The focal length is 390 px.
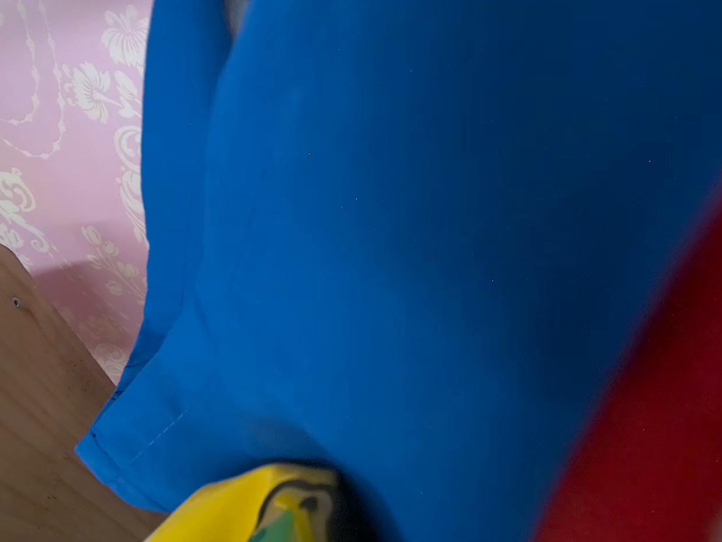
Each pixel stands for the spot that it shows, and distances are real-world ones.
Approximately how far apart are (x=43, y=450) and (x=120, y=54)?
1.066ft

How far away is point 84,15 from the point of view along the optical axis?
0.947 feet

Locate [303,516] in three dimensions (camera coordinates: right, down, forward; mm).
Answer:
(-10, 39, 64)

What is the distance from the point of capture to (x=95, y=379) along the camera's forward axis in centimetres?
40.4

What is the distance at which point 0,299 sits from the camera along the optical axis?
298 millimetres

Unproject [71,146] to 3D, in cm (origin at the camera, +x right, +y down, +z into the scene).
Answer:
(-28.4, -11.3, 35.3)

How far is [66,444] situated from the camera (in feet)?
1.10

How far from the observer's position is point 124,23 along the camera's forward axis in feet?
0.96

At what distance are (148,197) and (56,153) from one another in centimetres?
32.4

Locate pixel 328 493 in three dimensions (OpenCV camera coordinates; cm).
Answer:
(-0.6, 3.8, 7.0)

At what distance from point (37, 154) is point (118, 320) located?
0.725 feet

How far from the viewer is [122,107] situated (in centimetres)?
32.8

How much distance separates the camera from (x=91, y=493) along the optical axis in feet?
1.17

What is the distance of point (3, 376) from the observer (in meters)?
0.28

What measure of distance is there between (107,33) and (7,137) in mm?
167

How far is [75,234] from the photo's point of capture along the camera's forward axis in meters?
0.41
